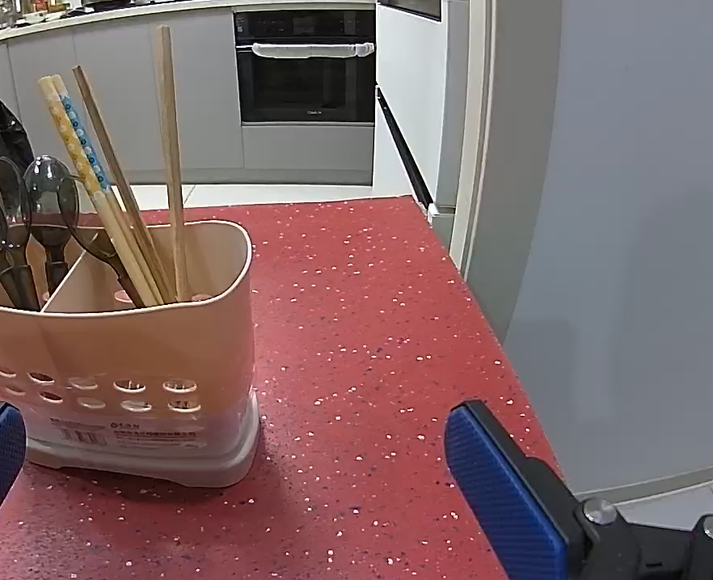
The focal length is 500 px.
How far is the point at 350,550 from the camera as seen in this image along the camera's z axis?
0.23 metres

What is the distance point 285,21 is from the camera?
5.313ft

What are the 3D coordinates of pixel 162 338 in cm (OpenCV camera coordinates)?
(-7.8, 2.1, 19.2)

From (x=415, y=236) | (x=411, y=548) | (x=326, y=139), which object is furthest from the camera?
(x=326, y=139)

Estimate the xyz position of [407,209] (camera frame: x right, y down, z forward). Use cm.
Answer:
(6.0, -9.0, 56.8)

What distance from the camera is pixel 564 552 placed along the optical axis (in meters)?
0.07

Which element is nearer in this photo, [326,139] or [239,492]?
[239,492]

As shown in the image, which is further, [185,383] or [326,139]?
[326,139]

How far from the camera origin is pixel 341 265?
1.512 feet

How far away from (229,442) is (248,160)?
5.930ft

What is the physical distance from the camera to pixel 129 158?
73.76 inches

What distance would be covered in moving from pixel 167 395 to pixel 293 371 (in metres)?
0.13

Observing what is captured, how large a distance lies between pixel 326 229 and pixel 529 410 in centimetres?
29.1

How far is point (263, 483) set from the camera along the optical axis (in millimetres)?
262

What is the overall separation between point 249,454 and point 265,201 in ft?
5.43

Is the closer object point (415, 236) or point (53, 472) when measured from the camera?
point (53, 472)

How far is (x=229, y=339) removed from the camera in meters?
0.21

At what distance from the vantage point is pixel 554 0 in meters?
0.36

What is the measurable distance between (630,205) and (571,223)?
0.08 metres

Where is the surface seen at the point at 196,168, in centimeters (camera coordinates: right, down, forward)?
(-64.3, -49.9, 191.9)

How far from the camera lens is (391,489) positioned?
26.6 centimetres

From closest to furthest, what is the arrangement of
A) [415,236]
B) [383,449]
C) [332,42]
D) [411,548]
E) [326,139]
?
[411,548] → [383,449] → [415,236] → [332,42] → [326,139]

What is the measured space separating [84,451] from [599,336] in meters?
0.56
